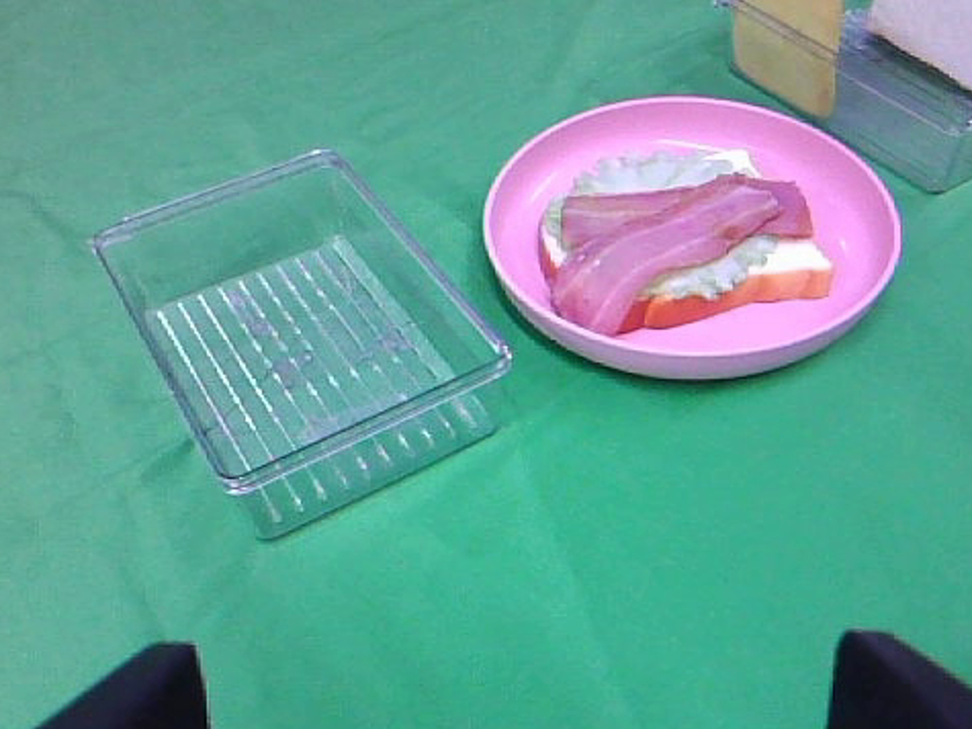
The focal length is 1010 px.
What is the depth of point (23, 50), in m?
0.715
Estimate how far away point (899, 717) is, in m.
0.102
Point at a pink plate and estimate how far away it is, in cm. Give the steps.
Location: (752, 338)
Edge pixels: (486, 237), (899, 237)
Span in pixels = 899 - 486 = 413 px
Real span: about 20.7 cm
Distance from the camera = focal length * real span / span in pixels = 1010 * 20.7 / 413 = 50.6 cm
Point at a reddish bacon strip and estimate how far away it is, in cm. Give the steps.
Location: (596, 283)
Edge pixels: (562, 314), (743, 184)
Span in pixels = sqrt((743 - 562)^2 + (314 - 184)^2) = 223 px
Real span: about 11.9 cm
Distance from the camera = focal length * real span / span in pixels = 1010 * 11.9 / 223 = 53.9 cm
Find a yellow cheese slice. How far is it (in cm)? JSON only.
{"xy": [788, 56], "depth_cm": 60.9}
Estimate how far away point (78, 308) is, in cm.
53.7
